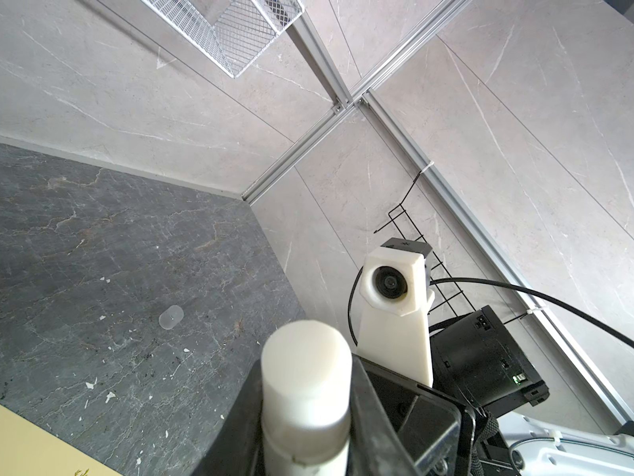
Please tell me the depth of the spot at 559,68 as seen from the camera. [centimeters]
58.7 cm.
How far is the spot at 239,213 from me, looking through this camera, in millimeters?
759 mm.
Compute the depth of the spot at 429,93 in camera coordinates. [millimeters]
692 mm.
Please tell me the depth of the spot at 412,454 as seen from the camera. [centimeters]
12.3 cm.
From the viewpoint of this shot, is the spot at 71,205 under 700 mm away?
Yes.
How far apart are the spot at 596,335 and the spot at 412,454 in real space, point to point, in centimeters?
69.1 cm.
